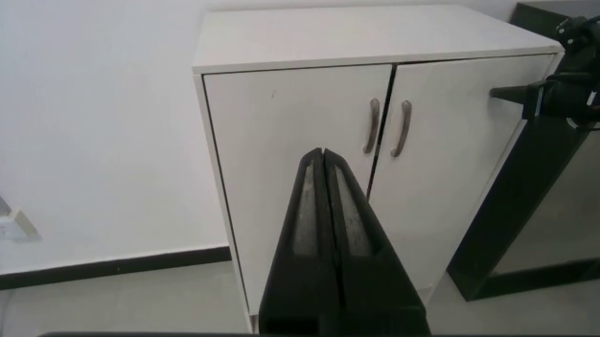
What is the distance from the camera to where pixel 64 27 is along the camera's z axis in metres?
0.434

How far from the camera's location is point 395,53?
1.035 ft

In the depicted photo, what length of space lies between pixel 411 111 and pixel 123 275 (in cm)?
76.0

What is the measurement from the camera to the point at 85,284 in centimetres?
73.9

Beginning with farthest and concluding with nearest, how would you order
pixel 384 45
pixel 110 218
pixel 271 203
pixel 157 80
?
pixel 110 218, pixel 157 80, pixel 271 203, pixel 384 45

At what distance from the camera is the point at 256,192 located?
0.384m

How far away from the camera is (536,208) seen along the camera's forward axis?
20.42 inches

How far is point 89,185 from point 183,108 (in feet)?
0.829

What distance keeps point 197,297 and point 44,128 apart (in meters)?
0.461

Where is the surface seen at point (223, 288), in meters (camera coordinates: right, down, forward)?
(-0.181, 0.285, 0.742)

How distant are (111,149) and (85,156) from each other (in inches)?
1.89

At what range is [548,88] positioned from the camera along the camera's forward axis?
310 mm

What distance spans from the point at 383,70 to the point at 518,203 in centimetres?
40.3

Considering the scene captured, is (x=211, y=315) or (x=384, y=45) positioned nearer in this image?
(x=384, y=45)

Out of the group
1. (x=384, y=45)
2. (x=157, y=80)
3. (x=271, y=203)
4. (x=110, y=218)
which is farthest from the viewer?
(x=110, y=218)

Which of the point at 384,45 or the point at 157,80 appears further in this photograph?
the point at 157,80

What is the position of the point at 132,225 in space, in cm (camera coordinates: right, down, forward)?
(-36.3, 12.3, 67.9)

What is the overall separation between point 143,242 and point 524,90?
2.456ft

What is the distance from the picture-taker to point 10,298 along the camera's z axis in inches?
28.22

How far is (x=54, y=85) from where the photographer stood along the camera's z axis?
0.478 meters

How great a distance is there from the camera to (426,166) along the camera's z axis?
419 millimetres

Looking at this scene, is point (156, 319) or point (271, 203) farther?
point (156, 319)

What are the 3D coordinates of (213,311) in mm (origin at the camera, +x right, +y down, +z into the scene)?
(-197, 324, 708)
